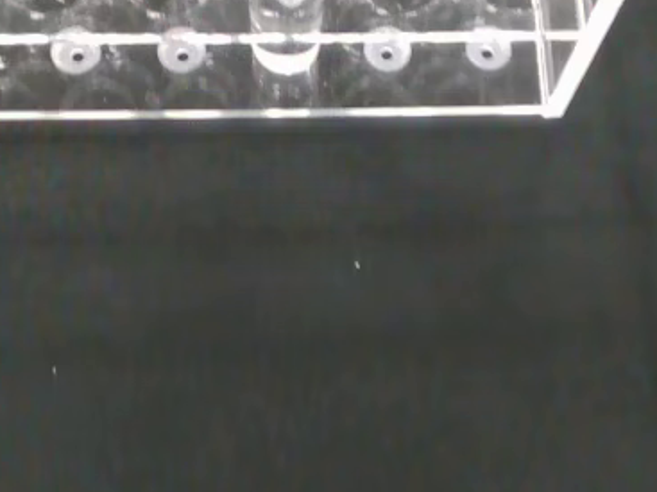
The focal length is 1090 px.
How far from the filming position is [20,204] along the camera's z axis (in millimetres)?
249

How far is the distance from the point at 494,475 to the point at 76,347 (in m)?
0.10

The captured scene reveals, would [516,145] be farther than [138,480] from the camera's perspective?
Yes

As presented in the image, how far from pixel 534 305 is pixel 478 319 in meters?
0.01

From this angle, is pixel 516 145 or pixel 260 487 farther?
pixel 516 145

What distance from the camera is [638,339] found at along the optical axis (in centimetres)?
24.4

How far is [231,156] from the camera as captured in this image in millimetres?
255

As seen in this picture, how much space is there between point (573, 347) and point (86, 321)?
108mm

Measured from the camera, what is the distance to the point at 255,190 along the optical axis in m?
0.25

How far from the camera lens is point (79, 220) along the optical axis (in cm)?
24.8

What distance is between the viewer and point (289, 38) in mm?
243

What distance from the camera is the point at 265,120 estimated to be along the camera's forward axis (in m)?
0.26

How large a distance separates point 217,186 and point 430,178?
4.9cm

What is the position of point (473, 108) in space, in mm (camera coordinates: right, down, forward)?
(34, -33, 262)

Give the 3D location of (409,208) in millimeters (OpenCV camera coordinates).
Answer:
(19, -9, 253)

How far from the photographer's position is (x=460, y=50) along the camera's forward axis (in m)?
0.26

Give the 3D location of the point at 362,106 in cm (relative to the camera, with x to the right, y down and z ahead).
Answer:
(0.8, -3.3, 26.0)

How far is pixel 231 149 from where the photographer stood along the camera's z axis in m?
0.26

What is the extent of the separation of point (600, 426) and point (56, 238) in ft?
0.42

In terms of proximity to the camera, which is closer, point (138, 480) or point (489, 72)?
point (138, 480)
